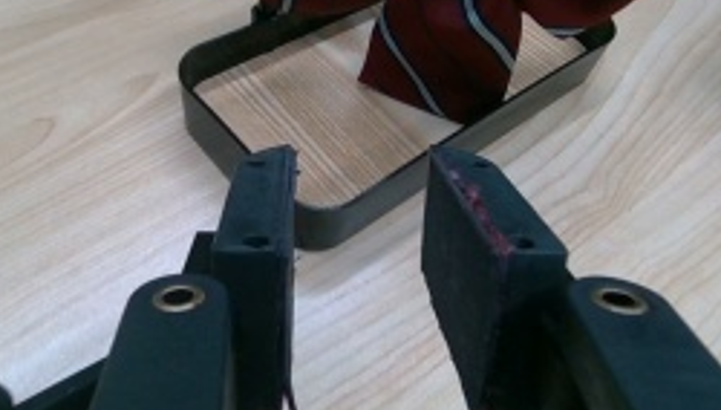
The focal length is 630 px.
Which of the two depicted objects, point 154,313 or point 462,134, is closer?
point 154,313

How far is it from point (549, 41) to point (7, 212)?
26.9cm

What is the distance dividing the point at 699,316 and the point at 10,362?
25.3 cm

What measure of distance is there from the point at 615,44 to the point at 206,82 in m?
0.23

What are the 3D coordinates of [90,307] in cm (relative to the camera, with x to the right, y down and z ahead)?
(-9.5, 3.6, 21.4)

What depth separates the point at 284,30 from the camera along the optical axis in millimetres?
284

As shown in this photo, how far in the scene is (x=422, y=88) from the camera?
270mm

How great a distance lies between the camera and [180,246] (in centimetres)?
23.4

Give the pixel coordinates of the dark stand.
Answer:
(324, 209)

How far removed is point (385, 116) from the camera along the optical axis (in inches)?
10.91

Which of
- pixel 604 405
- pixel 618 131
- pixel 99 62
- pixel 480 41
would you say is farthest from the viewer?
pixel 618 131

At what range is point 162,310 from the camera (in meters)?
0.07

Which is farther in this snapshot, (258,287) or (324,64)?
(324,64)

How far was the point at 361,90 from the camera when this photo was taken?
28.3cm

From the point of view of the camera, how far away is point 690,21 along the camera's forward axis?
0.38 metres

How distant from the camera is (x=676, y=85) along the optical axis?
0.34 metres

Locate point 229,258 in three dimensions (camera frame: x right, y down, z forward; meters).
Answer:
(-0.016, 0.006, 0.074)

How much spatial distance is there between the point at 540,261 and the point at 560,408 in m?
0.02
